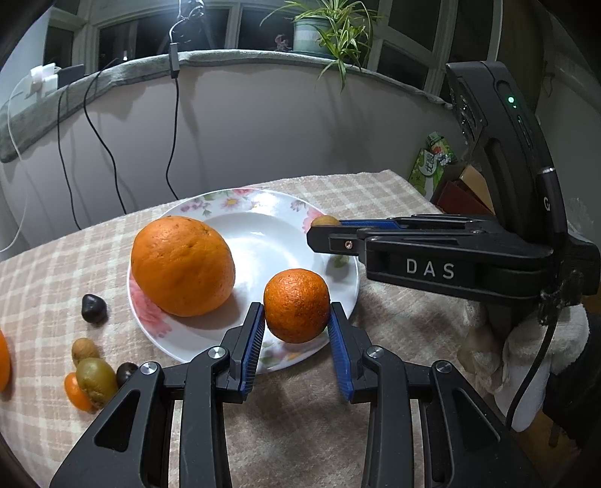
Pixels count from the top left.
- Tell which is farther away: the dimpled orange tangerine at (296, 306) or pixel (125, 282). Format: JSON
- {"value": "pixel (125, 282)"}
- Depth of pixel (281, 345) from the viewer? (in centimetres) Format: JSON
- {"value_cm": 13.1}
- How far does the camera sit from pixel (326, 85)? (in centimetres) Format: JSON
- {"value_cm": 40.0}
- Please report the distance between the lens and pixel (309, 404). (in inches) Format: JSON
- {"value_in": 4.9}
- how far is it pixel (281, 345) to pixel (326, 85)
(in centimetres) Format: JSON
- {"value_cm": 49.6}
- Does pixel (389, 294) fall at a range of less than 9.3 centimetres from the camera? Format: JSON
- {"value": false}
